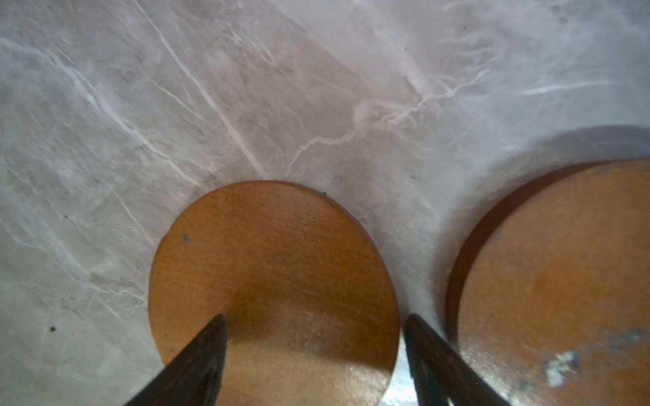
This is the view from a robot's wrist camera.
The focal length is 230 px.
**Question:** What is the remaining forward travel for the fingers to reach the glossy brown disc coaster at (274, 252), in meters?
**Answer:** 0.012

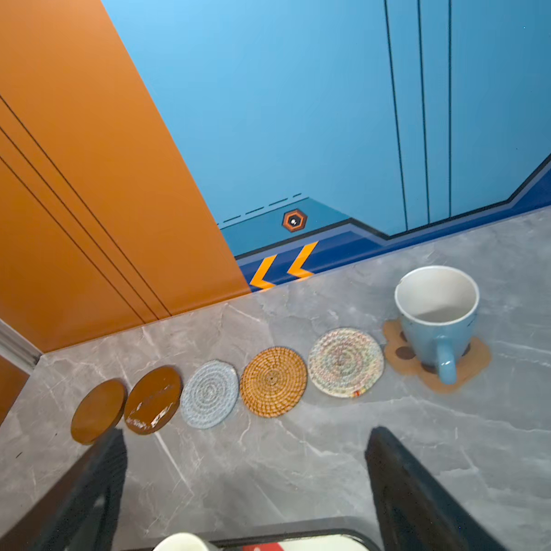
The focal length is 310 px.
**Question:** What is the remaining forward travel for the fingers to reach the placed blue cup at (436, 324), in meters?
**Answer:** 0.198

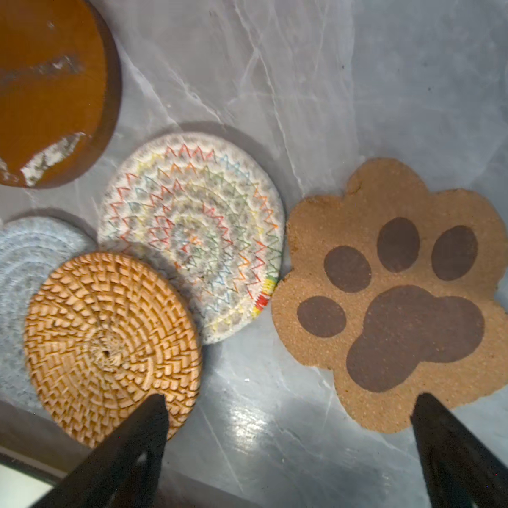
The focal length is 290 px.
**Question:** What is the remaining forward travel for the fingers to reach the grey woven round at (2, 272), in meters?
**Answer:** 0.088

